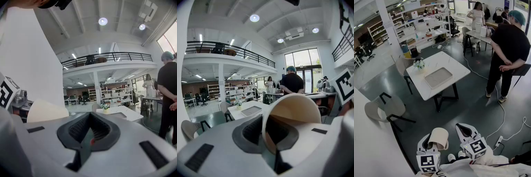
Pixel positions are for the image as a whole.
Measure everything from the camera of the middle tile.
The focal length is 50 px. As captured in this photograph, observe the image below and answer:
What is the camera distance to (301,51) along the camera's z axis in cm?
410.8

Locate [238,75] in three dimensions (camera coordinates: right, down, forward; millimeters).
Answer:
(-1548, -769, 2724)

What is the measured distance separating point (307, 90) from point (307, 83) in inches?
27.56

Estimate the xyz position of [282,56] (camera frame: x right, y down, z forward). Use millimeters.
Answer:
(1921, -3661, 5251)

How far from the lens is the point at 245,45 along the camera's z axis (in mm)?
4245

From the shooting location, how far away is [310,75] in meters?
4.012

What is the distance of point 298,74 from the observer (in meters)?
4.682

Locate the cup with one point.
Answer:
(298, 110)

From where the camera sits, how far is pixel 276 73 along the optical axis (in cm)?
584.3

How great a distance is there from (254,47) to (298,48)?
4.393 meters

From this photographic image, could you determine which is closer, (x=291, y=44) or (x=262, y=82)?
(x=291, y=44)

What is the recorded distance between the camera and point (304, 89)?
14.738 feet

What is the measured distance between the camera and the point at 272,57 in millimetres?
5695

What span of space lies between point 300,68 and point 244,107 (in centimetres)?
573.5

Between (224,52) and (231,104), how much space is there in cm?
292.0

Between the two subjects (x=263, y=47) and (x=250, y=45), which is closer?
(x=250, y=45)

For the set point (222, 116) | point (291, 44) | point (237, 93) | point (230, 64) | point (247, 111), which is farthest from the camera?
point (291, 44)

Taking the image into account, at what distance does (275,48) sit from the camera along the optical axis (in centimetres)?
543.0
